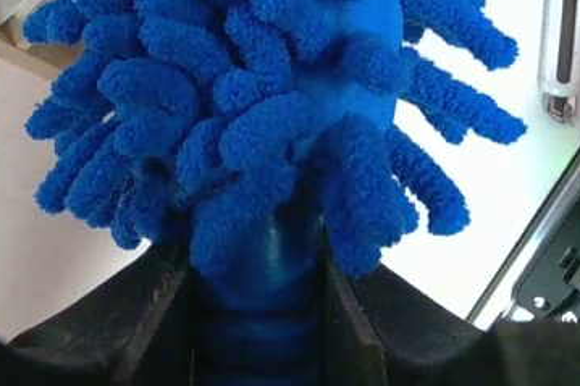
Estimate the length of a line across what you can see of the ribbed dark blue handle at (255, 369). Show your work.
True size ~ 2.1 cm
Edge pixels: (195, 370), (320, 368)
Apparent size = sqrt((320 - 195)**2 + (370 - 368)**2) = 125 px
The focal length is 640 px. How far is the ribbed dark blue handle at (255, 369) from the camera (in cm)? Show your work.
Depth = focal length * true size / apparent size = 640 * 2.1 / 125 = 10.8 cm
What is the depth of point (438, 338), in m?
0.07
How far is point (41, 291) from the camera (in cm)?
48.9
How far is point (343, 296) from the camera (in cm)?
9.2
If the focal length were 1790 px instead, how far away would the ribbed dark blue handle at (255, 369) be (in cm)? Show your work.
Depth = focal length * true size / apparent size = 1790 * 2.1 / 125 = 30.1 cm
